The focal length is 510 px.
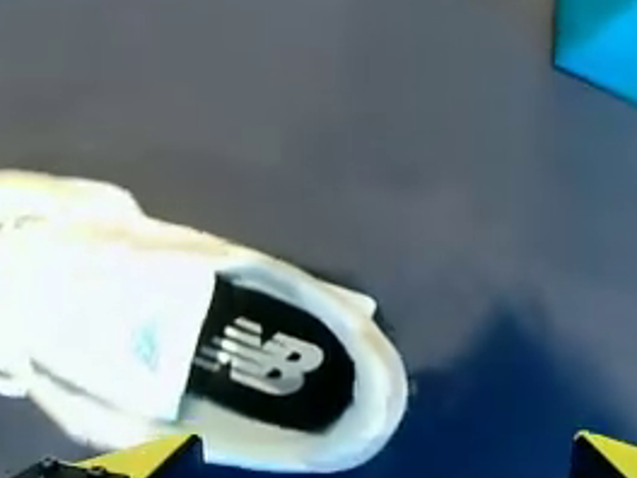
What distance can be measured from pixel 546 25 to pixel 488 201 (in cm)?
15.2

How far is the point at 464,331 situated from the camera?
0.951ft

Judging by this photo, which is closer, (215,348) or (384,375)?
(384,375)

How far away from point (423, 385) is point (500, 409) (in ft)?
0.178

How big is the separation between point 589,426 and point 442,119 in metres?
0.228

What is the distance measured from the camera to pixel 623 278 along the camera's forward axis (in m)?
0.307

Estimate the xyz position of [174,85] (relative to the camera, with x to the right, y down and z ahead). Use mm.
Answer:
(-88, -91, 289)

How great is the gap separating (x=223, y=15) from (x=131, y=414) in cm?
23.9

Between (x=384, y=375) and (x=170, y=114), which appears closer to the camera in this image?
(x=384, y=375)

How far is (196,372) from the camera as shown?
0.231 m

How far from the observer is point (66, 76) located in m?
0.282

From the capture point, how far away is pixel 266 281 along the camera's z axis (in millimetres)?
197

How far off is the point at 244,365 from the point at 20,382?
0.349 ft

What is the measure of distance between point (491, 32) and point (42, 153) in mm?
304

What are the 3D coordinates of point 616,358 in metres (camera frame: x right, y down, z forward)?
(0.203, 0.082, 0.299)

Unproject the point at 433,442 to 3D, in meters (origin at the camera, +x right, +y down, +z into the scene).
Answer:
(0.066, 0.121, 0.279)

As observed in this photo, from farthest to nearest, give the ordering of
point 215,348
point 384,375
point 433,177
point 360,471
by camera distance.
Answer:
point 433,177 > point 360,471 > point 215,348 > point 384,375

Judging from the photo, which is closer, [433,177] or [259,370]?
[259,370]

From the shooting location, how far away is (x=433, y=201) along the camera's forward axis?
298 millimetres

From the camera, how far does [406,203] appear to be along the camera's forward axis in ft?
0.970

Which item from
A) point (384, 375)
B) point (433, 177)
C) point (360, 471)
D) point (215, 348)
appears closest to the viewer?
point (384, 375)

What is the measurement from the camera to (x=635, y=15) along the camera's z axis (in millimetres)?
237

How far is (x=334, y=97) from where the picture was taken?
29.9 cm
